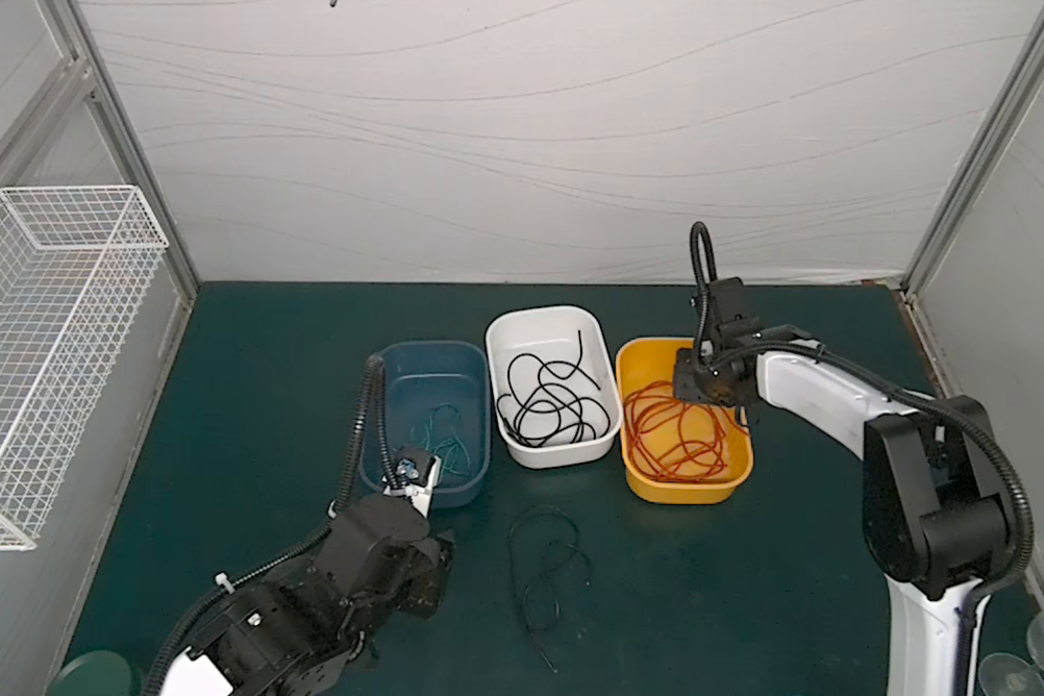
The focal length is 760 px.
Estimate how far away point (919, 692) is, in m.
0.618
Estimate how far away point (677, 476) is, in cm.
98.0
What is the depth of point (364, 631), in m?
0.572
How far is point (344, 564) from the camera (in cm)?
54.7
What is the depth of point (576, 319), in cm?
111.8
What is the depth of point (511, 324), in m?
1.097
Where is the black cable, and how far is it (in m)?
(522, 572), 0.939 m
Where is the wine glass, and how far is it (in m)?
(1010, 684), 0.835 m
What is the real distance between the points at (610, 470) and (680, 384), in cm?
15.6
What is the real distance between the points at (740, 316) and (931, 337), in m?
0.591
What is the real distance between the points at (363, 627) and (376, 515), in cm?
8.7
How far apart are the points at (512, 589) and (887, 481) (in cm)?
49.6
